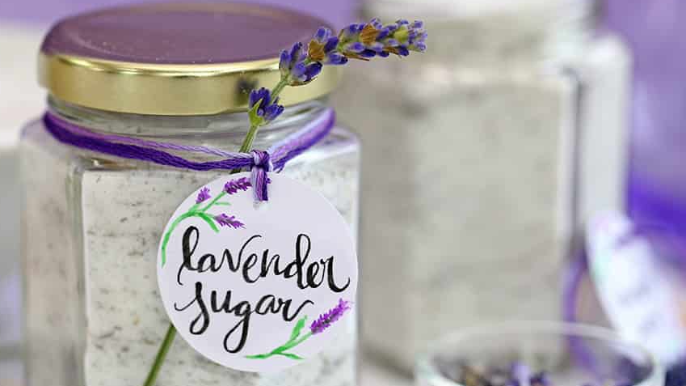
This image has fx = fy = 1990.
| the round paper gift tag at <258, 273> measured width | 4.2 centimeters |
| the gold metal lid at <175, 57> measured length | 6.4 centimeters |
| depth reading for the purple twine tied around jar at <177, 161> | 42.1 centimeters |
